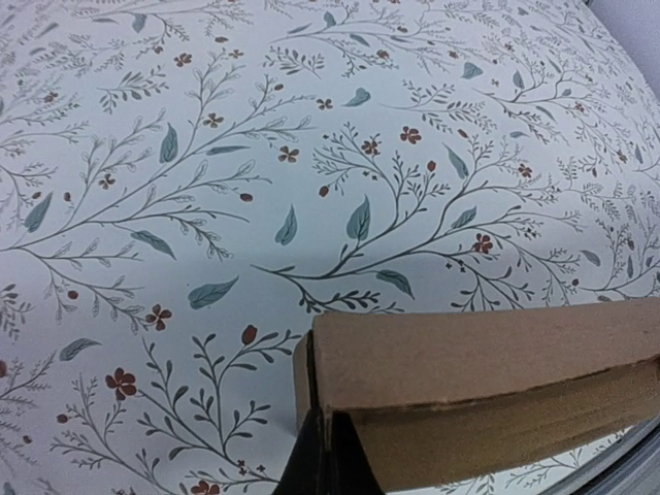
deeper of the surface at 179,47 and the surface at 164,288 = the surface at 179,47
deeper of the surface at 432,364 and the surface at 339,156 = the surface at 339,156
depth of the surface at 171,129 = 22.7 centimetres
